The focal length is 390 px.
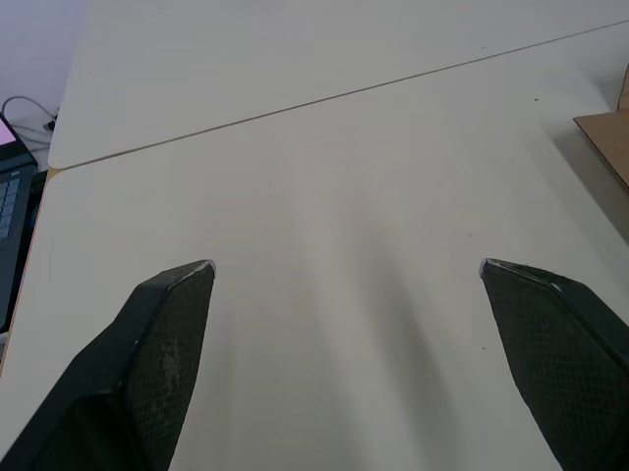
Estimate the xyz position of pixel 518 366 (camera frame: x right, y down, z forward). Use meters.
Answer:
(0.045, 0.029, 0.085)

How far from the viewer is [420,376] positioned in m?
0.15

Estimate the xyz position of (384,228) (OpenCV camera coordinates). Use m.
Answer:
(0.035, -0.004, 0.196)

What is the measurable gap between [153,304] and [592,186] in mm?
216

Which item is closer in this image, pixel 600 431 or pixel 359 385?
pixel 600 431

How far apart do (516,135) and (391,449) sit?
0.19 metres

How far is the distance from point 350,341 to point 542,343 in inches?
3.84

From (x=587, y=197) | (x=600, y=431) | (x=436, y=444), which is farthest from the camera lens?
(x=587, y=197)

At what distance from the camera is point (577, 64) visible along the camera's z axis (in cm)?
26.2

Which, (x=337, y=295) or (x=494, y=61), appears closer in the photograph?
(x=337, y=295)

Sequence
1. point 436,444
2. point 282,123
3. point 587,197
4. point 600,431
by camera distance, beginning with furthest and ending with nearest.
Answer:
1. point 282,123
2. point 587,197
3. point 436,444
4. point 600,431

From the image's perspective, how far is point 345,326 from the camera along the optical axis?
169 millimetres

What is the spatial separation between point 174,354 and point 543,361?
2.79 inches

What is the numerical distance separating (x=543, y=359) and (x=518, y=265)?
0.02 metres

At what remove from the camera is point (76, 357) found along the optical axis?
0.06 m

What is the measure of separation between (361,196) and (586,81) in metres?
0.17

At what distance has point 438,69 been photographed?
0.922ft

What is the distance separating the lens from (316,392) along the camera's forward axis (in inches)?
6.10

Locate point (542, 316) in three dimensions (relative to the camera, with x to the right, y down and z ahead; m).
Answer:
(0.044, 0.016, 0.075)

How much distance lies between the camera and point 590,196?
195 millimetres

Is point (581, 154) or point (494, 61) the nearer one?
point (581, 154)

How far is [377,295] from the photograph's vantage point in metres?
0.17

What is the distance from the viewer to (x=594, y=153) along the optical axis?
0.684ft
